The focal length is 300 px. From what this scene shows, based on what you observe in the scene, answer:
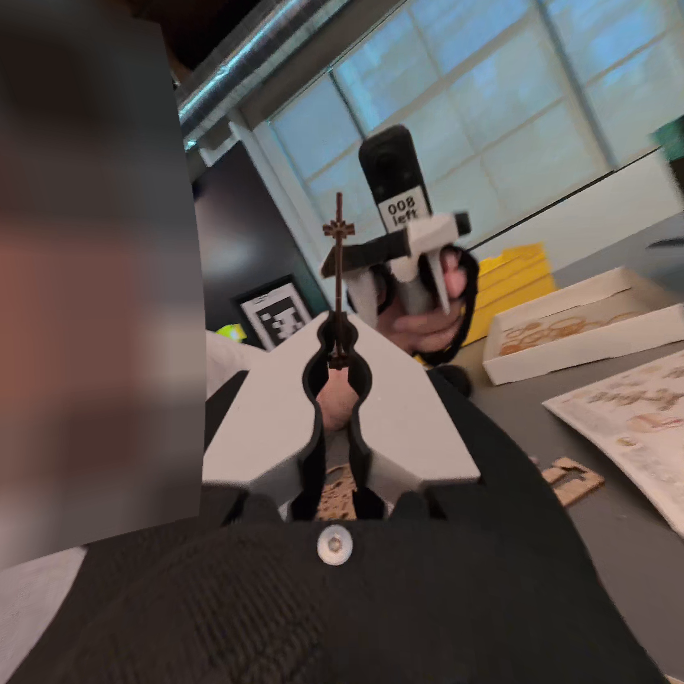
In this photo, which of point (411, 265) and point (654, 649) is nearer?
point (654, 649)

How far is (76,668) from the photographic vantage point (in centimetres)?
3.9

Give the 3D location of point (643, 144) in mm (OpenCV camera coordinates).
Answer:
(2307, -1519, 2290)

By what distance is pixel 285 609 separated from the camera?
0.144 ft

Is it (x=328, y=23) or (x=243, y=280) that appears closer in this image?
(x=243, y=280)

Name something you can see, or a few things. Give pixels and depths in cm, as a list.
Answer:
- small toothed wooden wheel (338, 228): 12.7 cm
- punched wooden offcut (572, 485): 19.7 cm
- thin dark wooden stick (338, 280): 13.9 cm

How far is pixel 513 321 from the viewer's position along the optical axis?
49.2 centimetres

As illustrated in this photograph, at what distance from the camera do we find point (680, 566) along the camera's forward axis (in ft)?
0.455

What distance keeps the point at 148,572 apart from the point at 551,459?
0.867 ft

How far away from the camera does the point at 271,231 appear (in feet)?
5.034

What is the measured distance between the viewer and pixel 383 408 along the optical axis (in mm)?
82

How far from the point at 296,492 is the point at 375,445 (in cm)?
2.4

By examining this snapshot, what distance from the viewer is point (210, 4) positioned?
225.1 centimetres

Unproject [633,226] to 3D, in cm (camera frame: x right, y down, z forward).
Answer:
(230.7, -91.8, 237.8)

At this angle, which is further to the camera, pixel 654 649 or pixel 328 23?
pixel 328 23

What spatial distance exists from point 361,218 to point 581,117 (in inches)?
73.93

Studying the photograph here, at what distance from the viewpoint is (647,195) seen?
7.579 feet

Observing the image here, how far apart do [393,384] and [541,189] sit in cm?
320.9
